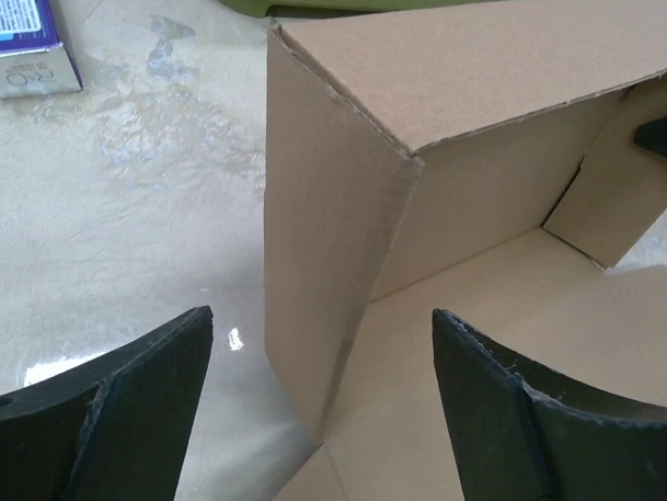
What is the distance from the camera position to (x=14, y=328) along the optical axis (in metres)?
0.232

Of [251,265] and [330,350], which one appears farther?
[251,265]

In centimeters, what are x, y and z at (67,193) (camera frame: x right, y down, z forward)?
(-16.2, -3.5, 26.2)

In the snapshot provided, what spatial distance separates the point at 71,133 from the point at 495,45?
0.864ft

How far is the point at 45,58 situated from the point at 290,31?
0.219 m

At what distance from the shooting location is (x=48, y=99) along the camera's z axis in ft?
0.913

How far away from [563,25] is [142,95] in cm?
26.2

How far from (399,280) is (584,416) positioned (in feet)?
0.720

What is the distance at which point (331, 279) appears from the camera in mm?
138

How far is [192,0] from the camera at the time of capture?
333mm

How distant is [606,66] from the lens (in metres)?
0.128

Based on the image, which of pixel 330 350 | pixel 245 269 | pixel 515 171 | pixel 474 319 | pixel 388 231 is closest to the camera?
pixel 388 231

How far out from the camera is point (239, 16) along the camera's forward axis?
1.114 ft

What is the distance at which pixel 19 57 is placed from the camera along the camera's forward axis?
0.246 metres

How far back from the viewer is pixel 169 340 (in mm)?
114

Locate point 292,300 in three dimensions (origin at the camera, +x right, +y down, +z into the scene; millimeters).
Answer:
(-16, 20, 174)

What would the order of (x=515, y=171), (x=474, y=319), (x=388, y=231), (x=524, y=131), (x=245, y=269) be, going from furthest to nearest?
(x=474, y=319)
(x=245, y=269)
(x=515, y=171)
(x=524, y=131)
(x=388, y=231)

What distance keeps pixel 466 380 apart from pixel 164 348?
7.8 centimetres

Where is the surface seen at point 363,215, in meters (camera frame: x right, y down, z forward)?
(0.008, -0.009, 0.109)

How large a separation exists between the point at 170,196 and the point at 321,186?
0.613 feet

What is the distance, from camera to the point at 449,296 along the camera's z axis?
11.68 inches

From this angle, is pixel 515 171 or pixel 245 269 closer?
pixel 515 171
